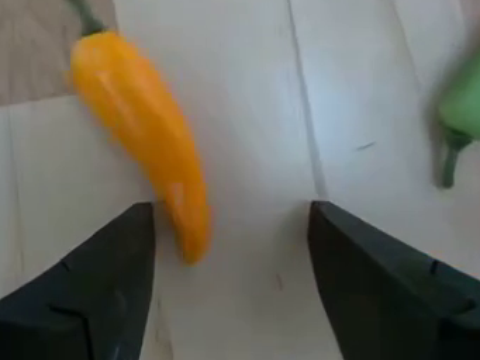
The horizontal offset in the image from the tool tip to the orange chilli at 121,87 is one inch left.
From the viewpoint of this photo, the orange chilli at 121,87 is four inches away.
